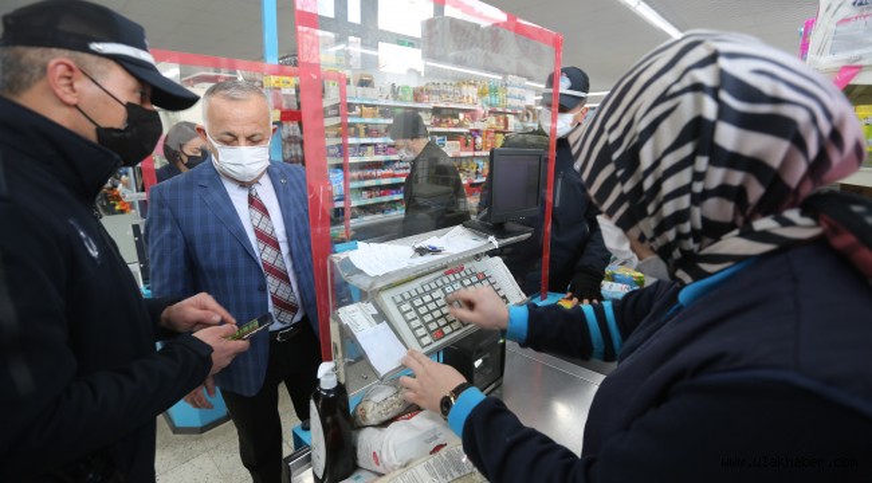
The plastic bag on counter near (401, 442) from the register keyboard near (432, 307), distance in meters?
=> 0.331
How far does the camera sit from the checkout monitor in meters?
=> 1.604
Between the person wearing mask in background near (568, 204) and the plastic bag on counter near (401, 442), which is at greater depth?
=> person wearing mask in background
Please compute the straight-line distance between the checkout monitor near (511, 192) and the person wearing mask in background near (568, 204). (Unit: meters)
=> 0.554
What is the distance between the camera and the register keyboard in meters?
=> 1.221
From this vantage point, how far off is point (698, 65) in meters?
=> 0.703
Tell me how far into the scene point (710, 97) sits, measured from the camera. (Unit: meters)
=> 0.690
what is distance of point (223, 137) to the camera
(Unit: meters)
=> 1.578
